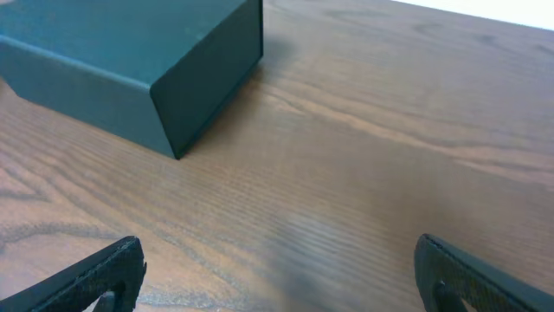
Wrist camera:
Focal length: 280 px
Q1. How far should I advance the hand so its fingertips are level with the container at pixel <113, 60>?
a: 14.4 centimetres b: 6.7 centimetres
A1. a

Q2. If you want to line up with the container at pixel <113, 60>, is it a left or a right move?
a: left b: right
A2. a

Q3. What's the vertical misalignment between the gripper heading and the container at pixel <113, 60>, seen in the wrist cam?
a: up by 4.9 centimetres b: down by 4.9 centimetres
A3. a

